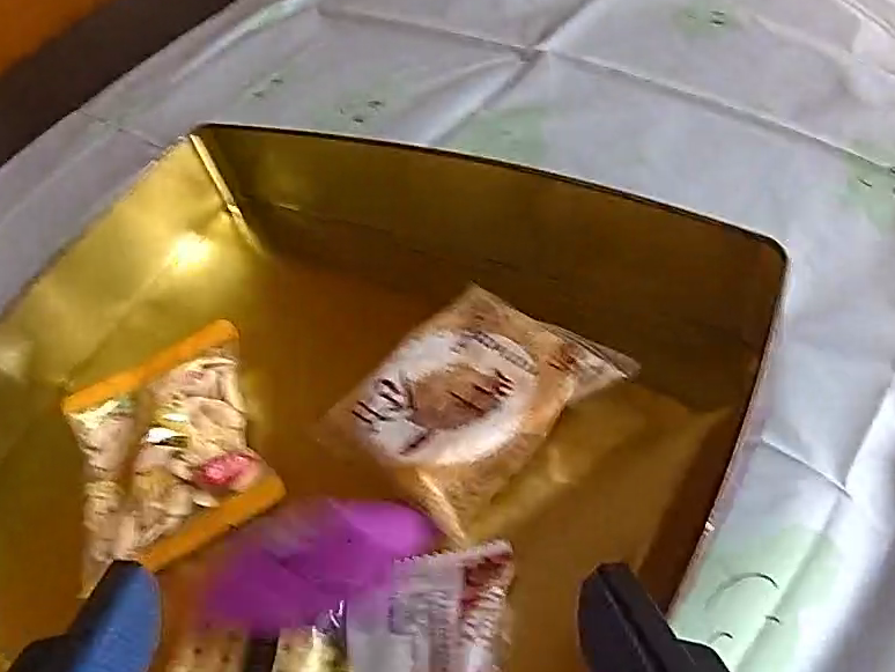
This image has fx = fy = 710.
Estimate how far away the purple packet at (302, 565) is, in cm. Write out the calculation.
Physical size ~ 7.2 cm
Opposite edges: (201, 616), (415, 509)
Size in pixels = sqrt((415 - 201)**2 + (616 - 509)**2) = 239 px
Distance from the camera = focal length * physical size / size in pixels = 710 * 7.2 / 239 = 21.4 cm
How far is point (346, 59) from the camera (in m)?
0.429
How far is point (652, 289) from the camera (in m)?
0.236
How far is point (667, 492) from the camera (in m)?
0.206
